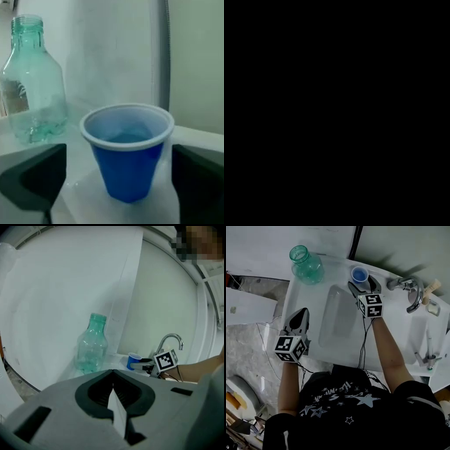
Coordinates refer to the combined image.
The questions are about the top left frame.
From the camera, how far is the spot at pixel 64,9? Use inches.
I'd estimate 11 inches.
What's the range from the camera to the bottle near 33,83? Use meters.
0.19 meters from the camera.
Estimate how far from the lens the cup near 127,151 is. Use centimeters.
Approximately 8 centimeters.
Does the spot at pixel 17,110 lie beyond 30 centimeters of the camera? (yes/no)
no
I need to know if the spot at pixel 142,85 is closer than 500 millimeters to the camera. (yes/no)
yes
